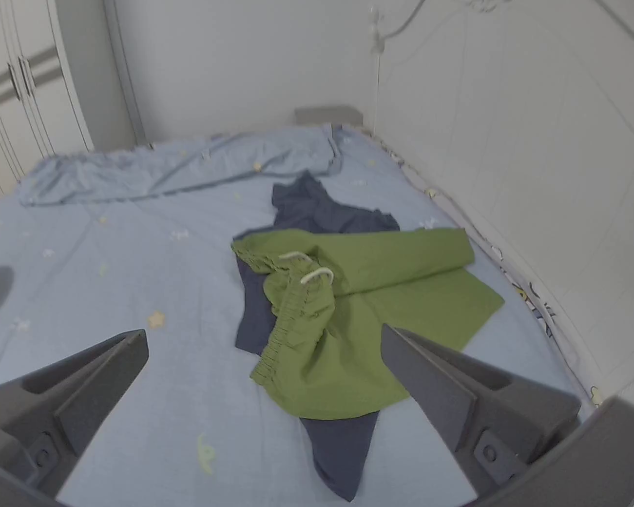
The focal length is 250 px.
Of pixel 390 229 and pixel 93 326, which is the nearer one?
pixel 93 326

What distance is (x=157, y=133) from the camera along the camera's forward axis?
1.442 metres

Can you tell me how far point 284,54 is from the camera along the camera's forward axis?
4.239 ft

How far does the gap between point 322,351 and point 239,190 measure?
55.4cm

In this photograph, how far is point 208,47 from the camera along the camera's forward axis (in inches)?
44.99

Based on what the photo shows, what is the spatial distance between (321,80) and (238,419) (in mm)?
1804

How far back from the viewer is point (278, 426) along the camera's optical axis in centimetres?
30.0

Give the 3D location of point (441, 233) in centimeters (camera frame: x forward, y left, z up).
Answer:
(52.4, -26.4, 3.5)

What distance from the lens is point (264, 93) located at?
1437 millimetres

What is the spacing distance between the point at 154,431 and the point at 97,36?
192.5 centimetres

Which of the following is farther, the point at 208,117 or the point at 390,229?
the point at 208,117

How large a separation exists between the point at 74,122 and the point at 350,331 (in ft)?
5.364

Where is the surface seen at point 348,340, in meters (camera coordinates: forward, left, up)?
(0.367, -0.047, -0.124)

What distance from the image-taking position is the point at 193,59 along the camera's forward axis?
1171 millimetres

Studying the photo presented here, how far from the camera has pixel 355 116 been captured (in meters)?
1.394

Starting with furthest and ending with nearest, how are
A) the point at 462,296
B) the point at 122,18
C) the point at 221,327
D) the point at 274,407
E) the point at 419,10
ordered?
the point at 122,18 → the point at 419,10 → the point at 462,296 → the point at 221,327 → the point at 274,407

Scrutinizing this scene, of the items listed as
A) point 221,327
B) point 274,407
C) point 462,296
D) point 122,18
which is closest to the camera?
point 274,407

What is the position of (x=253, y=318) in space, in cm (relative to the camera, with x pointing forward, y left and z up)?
(40.4, 10.1, -10.8)

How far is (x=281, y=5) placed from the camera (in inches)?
41.98

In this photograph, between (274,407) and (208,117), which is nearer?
(274,407)

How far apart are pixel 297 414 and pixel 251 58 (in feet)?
5.786

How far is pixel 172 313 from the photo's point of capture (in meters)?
0.399

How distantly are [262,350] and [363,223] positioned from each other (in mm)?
366
